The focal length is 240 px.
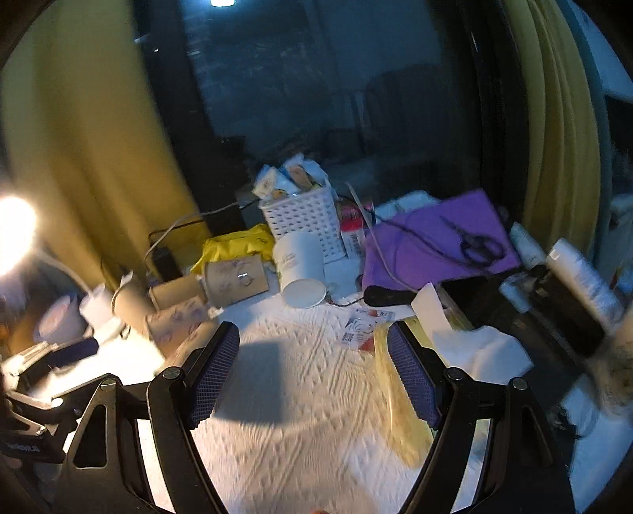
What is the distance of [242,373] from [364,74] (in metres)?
0.668

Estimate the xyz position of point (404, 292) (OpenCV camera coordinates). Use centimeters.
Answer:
(9.9, 3.6, 25.7)

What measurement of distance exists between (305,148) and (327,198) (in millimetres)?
266

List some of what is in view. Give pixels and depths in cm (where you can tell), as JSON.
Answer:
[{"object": "white cup", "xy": [301, 269], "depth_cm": 28.7}, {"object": "yellow tissue box", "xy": [400, 392]}]

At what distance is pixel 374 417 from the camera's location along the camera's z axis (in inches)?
6.73

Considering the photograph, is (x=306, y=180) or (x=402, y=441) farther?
(x=306, y=180)

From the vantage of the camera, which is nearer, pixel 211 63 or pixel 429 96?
pixel 211 63

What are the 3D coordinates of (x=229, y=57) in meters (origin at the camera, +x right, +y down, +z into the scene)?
(-0.171, -0.405, 0.341)

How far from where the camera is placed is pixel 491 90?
0.471 metres

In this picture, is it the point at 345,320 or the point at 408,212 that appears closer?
the point at 345,320

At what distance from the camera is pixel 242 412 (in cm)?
20.3

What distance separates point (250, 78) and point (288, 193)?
0.292m

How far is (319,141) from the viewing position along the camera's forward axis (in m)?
0.529

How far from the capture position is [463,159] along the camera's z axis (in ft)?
2.220

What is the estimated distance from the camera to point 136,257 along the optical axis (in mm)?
383

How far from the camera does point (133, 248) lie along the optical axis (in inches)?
14.67

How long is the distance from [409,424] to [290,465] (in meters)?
0.107

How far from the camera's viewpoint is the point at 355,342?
0.242 m
